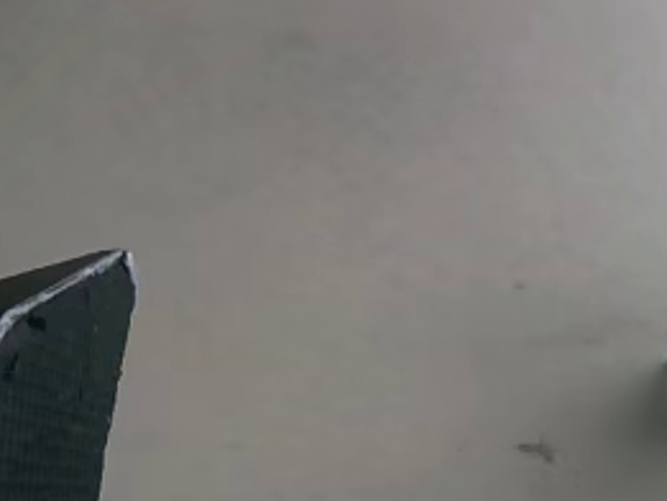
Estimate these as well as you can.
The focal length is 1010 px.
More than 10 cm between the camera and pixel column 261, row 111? yep
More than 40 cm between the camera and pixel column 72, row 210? nope
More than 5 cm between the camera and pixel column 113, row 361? yep
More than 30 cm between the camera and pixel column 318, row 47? yep
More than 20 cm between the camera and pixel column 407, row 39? yep
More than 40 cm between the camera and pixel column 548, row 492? nope
